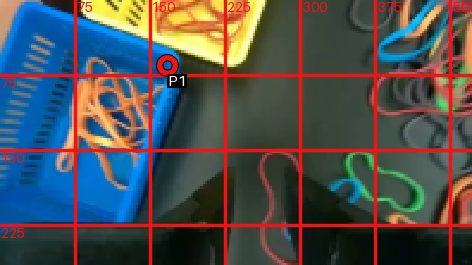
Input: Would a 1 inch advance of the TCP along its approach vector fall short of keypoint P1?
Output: Yes.
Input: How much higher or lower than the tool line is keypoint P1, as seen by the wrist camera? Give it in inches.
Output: Up by 1.7 inches.
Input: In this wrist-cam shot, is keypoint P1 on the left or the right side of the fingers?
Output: Left.
